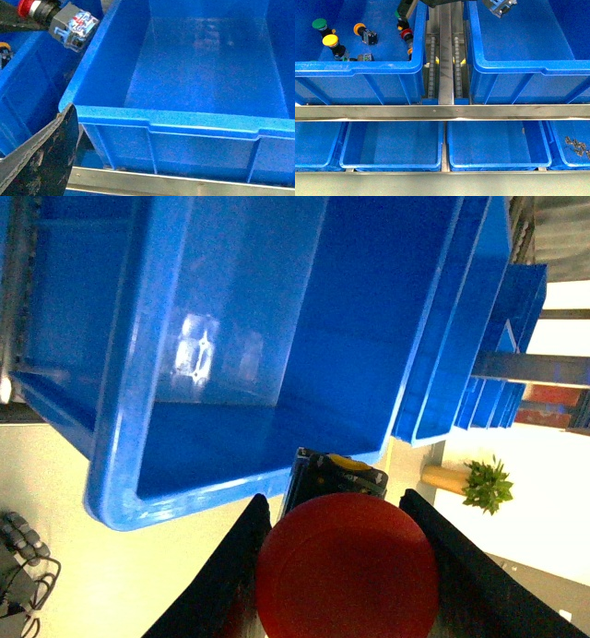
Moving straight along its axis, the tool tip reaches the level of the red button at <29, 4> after 19.1 cm.
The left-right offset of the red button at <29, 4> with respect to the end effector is 14.7 cm to the left.
